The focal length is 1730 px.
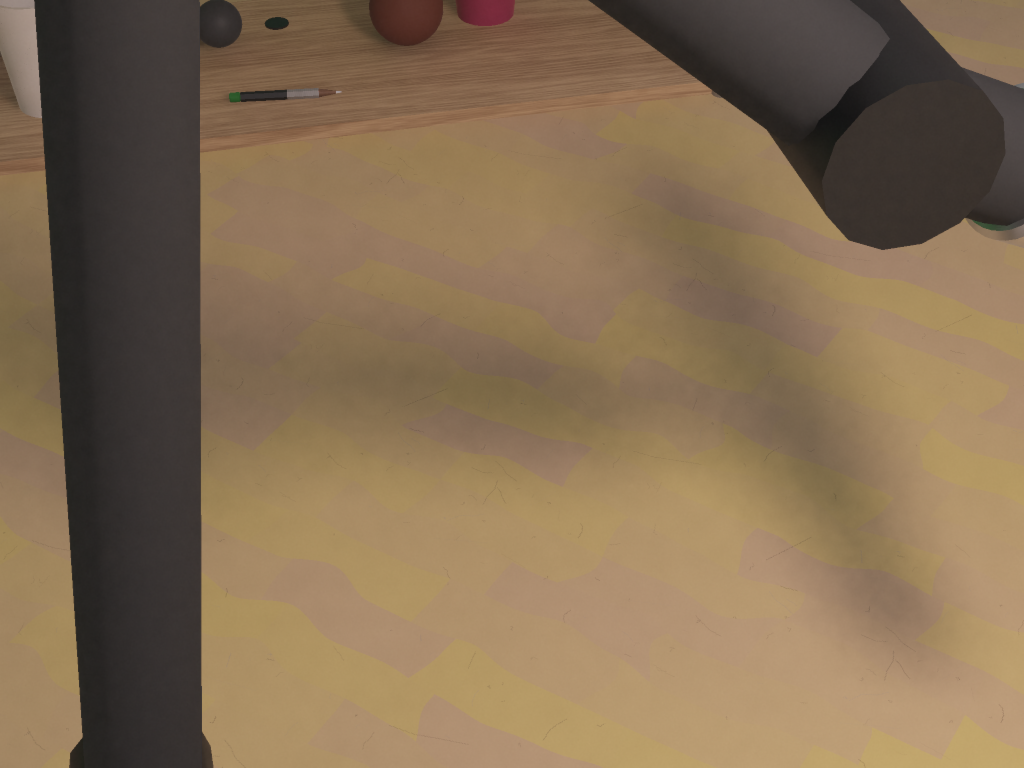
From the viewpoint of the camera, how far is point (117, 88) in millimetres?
524

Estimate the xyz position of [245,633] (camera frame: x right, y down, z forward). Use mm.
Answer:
(-158, 148, 1026)

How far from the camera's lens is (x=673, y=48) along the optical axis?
1.806ft

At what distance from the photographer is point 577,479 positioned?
113.0 cm

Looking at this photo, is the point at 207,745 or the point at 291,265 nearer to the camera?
the point at 207,745

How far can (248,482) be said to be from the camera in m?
1.129

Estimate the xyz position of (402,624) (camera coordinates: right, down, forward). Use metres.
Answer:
(-0.065, 0.143, 1.031)

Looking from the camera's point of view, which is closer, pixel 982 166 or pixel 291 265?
pixel 982 166

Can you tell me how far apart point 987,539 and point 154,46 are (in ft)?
2.375

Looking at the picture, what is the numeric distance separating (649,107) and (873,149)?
95.7cm

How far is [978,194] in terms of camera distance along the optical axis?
58.4cm

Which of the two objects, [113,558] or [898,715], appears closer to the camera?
[113,558]

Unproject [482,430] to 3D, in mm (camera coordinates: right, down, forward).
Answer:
(-20, 31, 1169)

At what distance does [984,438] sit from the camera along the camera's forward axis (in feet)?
3.807

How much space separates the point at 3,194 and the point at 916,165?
99.7 cm

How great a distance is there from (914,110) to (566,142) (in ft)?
3.001

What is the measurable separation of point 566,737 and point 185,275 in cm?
47.1

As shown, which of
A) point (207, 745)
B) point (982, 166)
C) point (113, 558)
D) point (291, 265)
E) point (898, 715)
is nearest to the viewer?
point (982, 166)

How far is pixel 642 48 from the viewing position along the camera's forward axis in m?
1.561

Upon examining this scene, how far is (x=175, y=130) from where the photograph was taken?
543 millimetres

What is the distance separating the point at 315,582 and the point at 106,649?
1.274 ft

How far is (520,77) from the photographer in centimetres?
152.0

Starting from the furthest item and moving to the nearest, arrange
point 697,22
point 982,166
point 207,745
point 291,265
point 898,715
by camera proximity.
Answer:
1. point 291,265
2. point 898,715
3. point 207,745
4. point 982,166
5. point 697,22
